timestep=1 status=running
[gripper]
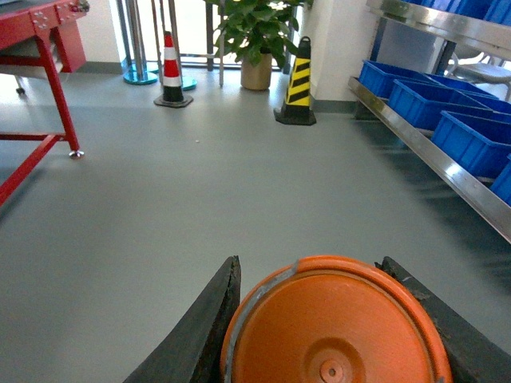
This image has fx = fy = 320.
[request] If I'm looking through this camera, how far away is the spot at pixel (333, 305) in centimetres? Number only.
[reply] 6.6
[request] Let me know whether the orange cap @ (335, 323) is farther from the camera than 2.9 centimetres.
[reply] Yes.
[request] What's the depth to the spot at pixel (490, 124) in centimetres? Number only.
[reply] 174.1
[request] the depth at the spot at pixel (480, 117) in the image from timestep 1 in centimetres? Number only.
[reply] 191.4
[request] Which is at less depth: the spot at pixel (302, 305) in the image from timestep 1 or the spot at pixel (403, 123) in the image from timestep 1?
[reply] spot at pixel (302, 305) in the image from timestep 1
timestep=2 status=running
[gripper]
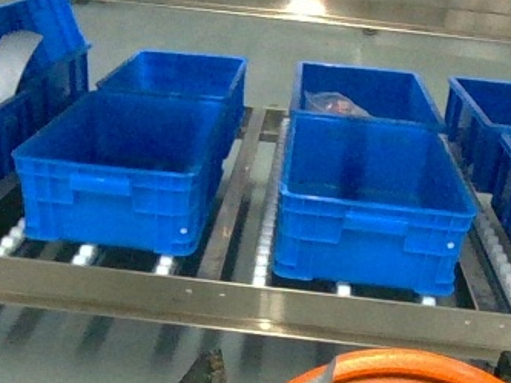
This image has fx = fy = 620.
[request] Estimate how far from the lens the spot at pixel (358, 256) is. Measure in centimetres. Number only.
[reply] 104.0
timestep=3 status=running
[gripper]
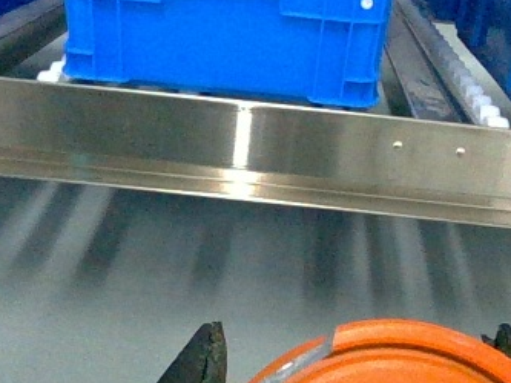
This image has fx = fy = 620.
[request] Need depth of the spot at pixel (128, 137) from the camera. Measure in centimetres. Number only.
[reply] 57.3
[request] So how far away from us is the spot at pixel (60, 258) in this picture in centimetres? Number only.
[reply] 91.8
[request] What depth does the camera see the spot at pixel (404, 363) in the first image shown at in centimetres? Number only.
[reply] 6.0
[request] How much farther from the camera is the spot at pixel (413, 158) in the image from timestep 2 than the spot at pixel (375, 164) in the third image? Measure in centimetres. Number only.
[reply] 80.6
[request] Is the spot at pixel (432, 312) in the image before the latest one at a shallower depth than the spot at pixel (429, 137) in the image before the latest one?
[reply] Yes.
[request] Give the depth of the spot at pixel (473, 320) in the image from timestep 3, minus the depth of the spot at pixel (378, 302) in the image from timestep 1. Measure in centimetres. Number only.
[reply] 79.5
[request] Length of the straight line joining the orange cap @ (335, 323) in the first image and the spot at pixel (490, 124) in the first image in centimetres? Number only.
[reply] 213.2
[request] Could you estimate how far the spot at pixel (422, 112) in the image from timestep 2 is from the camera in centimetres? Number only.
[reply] 155.7
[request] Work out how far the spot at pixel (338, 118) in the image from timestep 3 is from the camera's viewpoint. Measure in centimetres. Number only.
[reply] 55.2
